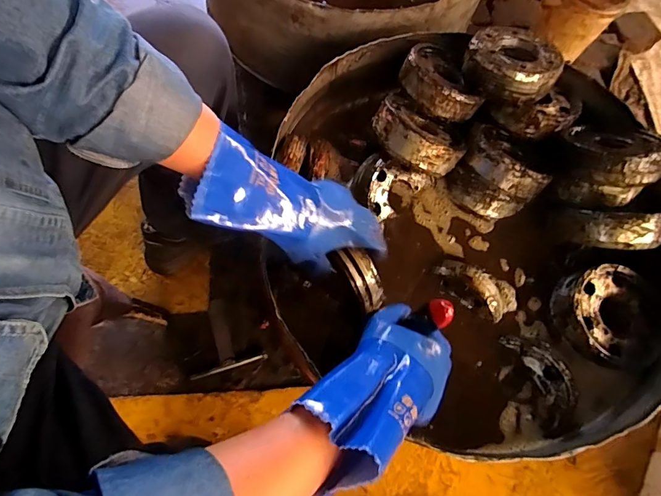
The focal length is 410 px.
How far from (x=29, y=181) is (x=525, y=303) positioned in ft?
1.73

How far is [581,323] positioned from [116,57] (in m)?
0.54

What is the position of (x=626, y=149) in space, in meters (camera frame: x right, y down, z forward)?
(0.346, -0.116, 0.512)

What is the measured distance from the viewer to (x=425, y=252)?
54.0 cm

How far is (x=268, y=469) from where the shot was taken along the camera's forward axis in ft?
0.87

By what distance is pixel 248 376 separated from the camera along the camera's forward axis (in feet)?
2.33

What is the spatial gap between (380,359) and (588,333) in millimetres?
290

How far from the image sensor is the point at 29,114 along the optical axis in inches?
10.86

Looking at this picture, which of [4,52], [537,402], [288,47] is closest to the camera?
[4,52]

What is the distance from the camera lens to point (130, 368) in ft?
2.30

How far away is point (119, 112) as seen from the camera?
12.01 inches

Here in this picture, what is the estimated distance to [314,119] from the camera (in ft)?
2.05

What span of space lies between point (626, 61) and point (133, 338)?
119.3cm

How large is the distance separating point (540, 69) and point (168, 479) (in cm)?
57.3

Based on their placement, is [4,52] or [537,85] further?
[537,85]

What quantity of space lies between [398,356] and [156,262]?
0.56 meters

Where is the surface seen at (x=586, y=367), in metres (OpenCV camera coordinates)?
(0.299, 0.141, 0.508)

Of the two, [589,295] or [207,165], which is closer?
[207,165]

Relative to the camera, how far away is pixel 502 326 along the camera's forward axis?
0.52 meters

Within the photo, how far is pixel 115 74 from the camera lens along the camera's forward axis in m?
0.29

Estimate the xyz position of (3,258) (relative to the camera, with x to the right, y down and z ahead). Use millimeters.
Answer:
(-188, 6, 225)

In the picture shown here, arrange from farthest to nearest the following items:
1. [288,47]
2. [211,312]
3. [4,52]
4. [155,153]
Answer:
1. [211,312]
2. [288,47]
3. [155,153]
4. [4,52]

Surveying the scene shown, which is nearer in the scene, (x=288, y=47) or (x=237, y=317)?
(x=288, y=47)
